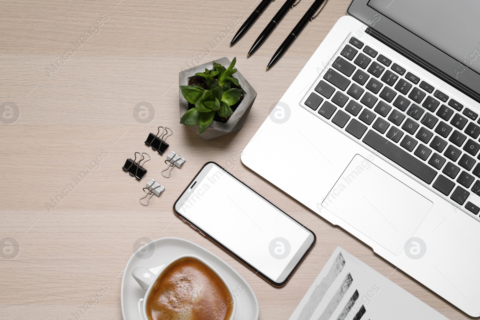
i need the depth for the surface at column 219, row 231 That's 50.3 cm.
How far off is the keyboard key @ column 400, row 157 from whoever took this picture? Approximately 50.0 cm.
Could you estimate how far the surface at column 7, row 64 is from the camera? 54.3 cm.
